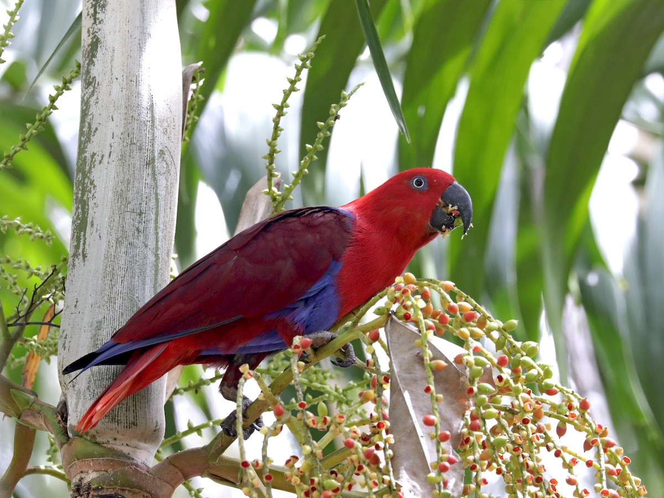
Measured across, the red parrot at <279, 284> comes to 11.9 cm.
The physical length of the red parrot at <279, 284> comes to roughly 33.0 cm.
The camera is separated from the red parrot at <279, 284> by 73.6 cm.
